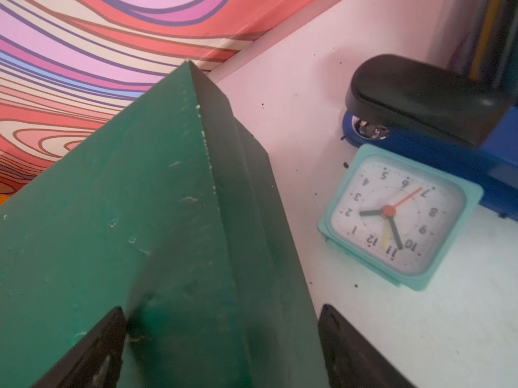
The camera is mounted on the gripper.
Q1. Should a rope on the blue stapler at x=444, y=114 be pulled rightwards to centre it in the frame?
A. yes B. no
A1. B

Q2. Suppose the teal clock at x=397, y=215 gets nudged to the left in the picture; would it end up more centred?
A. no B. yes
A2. B

